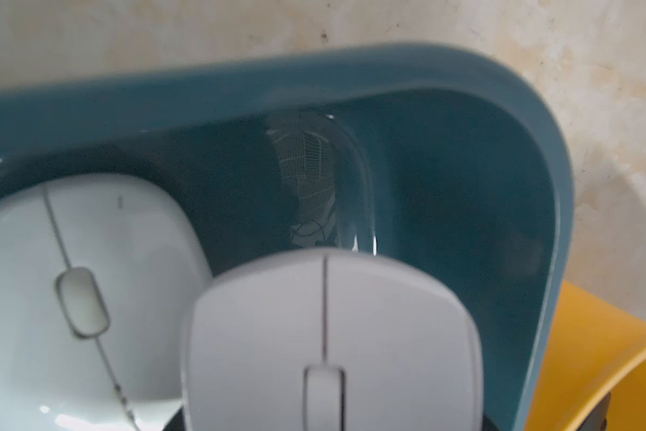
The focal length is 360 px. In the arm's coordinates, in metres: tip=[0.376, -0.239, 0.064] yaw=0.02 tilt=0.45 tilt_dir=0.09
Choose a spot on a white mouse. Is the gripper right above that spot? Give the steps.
White mouse: pixel (67, 279)
Spot straight below the gripper: (264, 299)
Offset right in the picture ≈ -0.050 m
Offset up in the picture ≈ 0.034 m
Picture right, in the arm's axes = (cos(yaw), sin(yaw)) = (cos(0.02), sin(0.02)) = (1.000, 0.020)
Picture up, in the arm's axes = (-sin(yaw), cos(yaw)) = (-0.020, 1.000)
Move = offset right · picture right + offset up · picture up = -0.050 · (1.000, 0.020) + 0.034 · (-0.020, 1.000) = (-0.051, 0.033) m
New position = tip + move = (0.376, -0.239) + (-0.051, 0.033) = (0.325, -0.206) m
Length of the move = √((-0.051)² + 0.033²) = 0.061 m
Lined up (within 0.02 m)? 0.061 ≥ 0.02, so no
